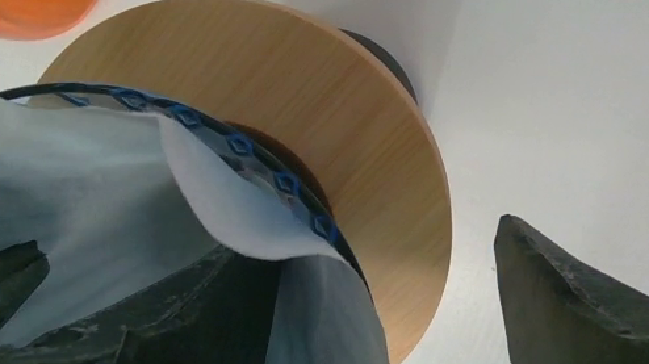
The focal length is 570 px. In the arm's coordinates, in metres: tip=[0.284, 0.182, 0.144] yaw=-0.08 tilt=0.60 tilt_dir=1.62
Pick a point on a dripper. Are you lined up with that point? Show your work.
Dripper: at (295, 96)
Going straight down, the gripper lands at: (389, 225)
Gap right in the image: about -0.024 m
Gap up in the image: about 0.034 m
Image right, in the arm's axes = (cos(yaw), sin(yaw)) = (cos(-0.08), sin(-0.08)) = (0.997, -0.080)
Image up, in the arm's axes = (-sin(yaw), cos(yaw)) = (0.080, 0.997)
Move = gap right * image right + gap up * image up = -0.024 * (0.997, -0.080) + 0.034 * (0.080, 0.997) = (-0.021, 0.036) m
Target = tip + move = (0.284, 0.182) + (-0.021, 0.036) = (0.263, 0.218) m
Distance to move = sqrt((-0.021)^2 + 0.036^2) = 0.042 m
Lined up (within 0.02 m)? 0.042 >= 0.02, so no
